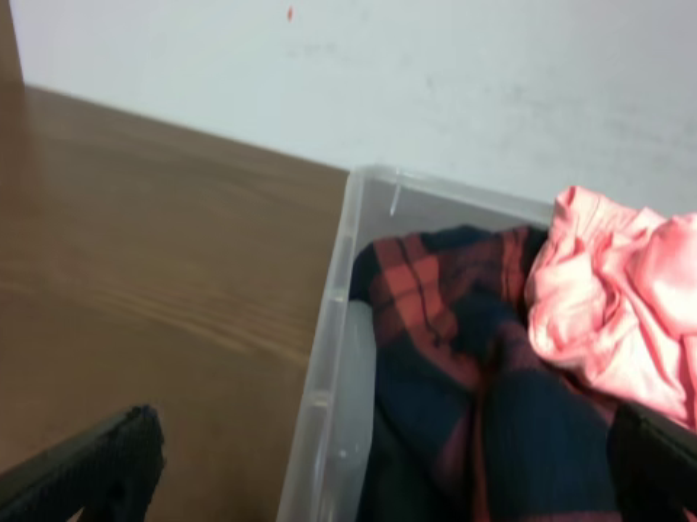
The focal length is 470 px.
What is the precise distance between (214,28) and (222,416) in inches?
18.25

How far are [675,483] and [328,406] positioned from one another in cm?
8.9

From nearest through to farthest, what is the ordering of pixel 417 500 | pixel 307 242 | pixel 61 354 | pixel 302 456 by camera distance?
pixel 302 456
pixel 417 500
pixel 61 354
pixel 307 242

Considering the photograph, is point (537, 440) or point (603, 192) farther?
point (603, 192)

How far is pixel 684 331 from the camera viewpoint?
0.179 metres

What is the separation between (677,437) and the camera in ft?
0.232

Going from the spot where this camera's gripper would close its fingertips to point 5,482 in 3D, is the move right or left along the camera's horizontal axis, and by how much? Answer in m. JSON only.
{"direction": "left", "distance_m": 0.053}

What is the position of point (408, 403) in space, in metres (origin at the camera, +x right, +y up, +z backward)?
(0.027, -0.062, -0.204)

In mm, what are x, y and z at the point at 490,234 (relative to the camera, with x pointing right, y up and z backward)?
(75, 14, -244)

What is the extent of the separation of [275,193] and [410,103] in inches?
7.60

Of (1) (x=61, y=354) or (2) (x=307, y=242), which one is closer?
(1) (x=61, y=354)

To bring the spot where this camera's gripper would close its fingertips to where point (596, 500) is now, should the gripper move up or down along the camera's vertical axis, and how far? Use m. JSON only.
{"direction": "down", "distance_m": 0.044}

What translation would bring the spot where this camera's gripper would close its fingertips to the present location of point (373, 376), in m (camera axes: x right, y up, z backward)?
(0.006, -0.014, -0.101)

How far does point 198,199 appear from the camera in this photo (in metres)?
0.487

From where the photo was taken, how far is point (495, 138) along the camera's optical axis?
558 mm

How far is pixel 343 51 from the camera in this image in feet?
1.775

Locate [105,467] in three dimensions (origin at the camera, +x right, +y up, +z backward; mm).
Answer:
(-42, -36, -83)

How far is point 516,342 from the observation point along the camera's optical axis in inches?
7.66

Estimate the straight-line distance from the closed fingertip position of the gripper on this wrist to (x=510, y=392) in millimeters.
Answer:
102

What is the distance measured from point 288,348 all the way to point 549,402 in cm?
20.4

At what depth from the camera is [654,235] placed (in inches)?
7.69

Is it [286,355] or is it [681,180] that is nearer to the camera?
[286,355]

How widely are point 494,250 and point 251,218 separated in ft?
0.972

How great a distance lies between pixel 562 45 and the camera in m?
0.491

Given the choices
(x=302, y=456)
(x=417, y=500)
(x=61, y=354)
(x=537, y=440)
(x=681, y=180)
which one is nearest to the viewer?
(x=302, y=456)

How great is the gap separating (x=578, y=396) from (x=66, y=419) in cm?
25.9

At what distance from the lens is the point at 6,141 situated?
1.673 ft
